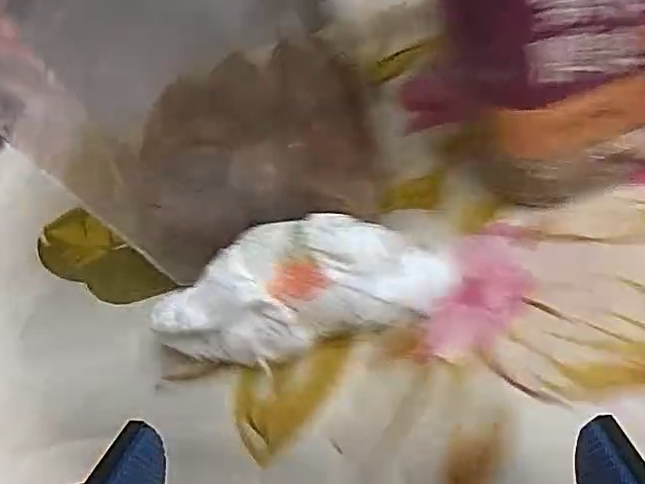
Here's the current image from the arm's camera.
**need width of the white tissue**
1.4 inches

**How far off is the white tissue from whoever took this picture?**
6.6 inches

